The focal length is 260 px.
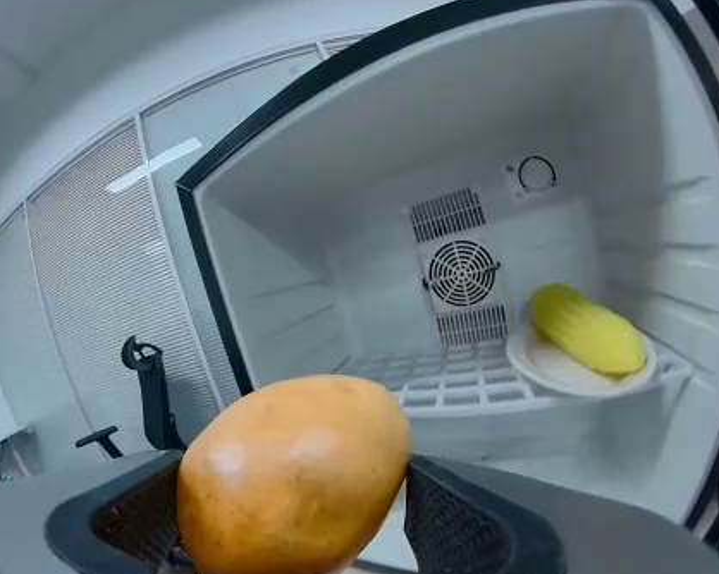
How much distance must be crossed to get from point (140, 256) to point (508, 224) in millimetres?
1496

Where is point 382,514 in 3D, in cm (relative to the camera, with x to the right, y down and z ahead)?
(1.1, 6.7, 6.2)

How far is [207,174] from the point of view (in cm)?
19.3

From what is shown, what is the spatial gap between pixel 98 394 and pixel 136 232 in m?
1.030

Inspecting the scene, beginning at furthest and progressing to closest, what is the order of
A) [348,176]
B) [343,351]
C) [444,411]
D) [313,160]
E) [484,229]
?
[343,351]
[484,229]
[348,176]
[313,160]
[444,411]

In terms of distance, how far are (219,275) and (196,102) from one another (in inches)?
61.73

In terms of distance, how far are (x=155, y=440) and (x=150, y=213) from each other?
1144mm

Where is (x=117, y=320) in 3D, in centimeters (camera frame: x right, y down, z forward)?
(-129.2, 13.6, 101.7)

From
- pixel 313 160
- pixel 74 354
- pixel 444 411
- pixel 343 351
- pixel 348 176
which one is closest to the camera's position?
pixel 444 411

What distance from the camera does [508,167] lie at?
0.298 m

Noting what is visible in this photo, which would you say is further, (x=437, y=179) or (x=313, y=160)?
(x=437, y=179)

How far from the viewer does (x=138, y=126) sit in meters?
1.060

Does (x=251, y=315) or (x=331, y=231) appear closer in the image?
(x=251, y=315)

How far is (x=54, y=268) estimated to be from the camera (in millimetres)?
936

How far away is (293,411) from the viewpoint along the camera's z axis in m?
0.066

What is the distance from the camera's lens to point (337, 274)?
0.381 meters

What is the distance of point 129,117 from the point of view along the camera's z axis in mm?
1041

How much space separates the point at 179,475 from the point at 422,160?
33.8 centimetres

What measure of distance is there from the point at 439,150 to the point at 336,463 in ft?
1.003

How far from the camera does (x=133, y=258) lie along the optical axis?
104.8 cm

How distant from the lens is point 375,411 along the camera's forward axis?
76 mm

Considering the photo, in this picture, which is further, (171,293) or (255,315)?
(171,293)

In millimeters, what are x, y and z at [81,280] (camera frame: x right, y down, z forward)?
(-1568, -112, 978)
